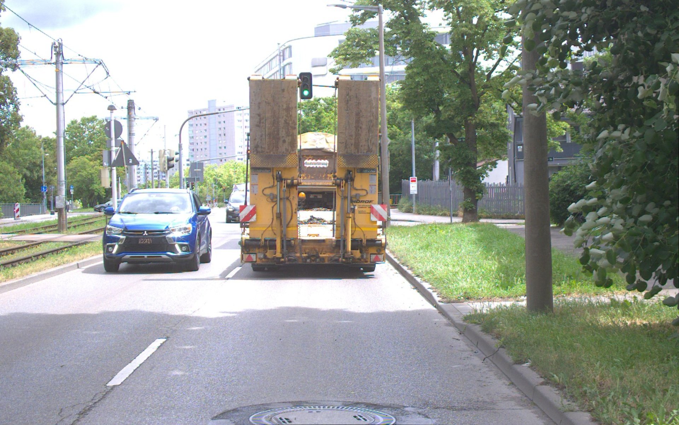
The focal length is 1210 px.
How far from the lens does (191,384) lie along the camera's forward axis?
376 inches

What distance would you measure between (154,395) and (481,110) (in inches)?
1446

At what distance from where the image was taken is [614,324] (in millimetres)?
11521

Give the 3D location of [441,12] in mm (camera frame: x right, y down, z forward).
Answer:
(3492, -6479, 40411)

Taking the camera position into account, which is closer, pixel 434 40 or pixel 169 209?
pixel 169 209

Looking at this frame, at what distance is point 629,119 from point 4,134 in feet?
198

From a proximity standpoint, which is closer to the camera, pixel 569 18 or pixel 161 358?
pixel 569 18

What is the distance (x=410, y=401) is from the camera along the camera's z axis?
8.79 meters

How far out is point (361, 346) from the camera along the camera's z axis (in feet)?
39.4

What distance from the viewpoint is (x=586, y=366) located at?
9.17 m

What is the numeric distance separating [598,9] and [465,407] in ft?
11.1

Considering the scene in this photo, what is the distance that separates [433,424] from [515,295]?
313 inches

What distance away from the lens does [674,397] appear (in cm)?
762

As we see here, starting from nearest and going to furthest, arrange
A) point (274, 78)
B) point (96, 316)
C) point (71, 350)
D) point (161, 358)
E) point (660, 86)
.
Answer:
point (660, 86) < point (161, 358) < point (71, 350) < point (96, 316) < point (274, 78)

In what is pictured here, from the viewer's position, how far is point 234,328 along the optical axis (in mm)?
13584

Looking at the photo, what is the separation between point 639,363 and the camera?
29.3 feet

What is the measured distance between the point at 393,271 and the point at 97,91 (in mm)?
30974

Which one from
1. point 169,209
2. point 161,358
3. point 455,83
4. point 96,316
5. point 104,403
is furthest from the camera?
point 455,83

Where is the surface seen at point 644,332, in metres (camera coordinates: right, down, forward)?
(2.72, 1.09, 10.76)

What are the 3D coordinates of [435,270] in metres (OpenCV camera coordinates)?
(1.62, 1.02, 19.98)

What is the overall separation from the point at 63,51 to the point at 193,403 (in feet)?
145

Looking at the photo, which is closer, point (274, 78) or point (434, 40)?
point (274, 78)

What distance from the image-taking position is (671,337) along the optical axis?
33.0 feet
